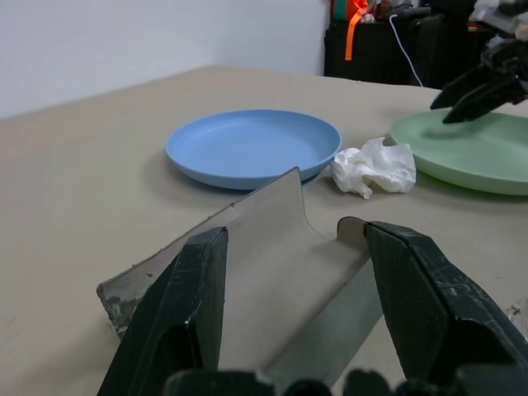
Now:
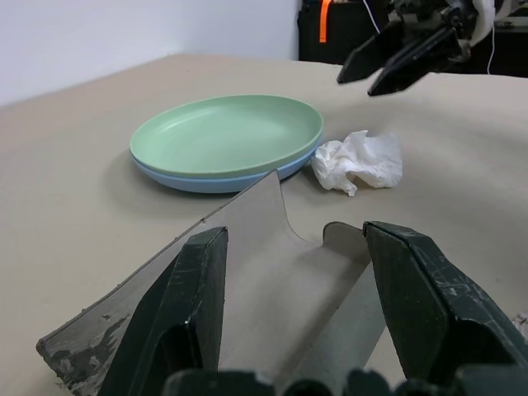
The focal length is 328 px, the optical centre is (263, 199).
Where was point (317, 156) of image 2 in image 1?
[335, 160]
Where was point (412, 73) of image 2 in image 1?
moved
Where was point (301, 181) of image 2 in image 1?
[320, 183]
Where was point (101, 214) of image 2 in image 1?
[138, 203]
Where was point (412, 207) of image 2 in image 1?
[423, 211]
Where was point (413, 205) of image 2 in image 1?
[424, 210]
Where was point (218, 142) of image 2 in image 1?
[244, 146]
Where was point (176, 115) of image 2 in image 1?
[207, 121]
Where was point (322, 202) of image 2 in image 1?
[339, 203]
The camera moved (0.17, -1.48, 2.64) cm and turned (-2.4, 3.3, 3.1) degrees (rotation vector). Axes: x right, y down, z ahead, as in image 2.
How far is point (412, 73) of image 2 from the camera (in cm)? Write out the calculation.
Same point in image 1: it moved, so can't triangulate
Estimated depth ≈ 24.0 cm
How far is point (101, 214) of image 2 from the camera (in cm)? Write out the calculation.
Same point in image 1: (138, 203)
Lens distortion: small
Corrected for the turn = (138, 203) rotated by (2.4, -3.3, -3.1) degrees = (116, 197)
Disparity in y = 197 - 214 = -17 px
Pixels from centre = 197 - 199 = -2 px
Depth = (focal length · move down - pixels from centre · move ahead) / disparity = (328 · (-1.48) - (-2) · 2.64) / (-17) = (-485.44 - (-5.28)) / (-17) = -480.16 / (-17) = 28.2 cm
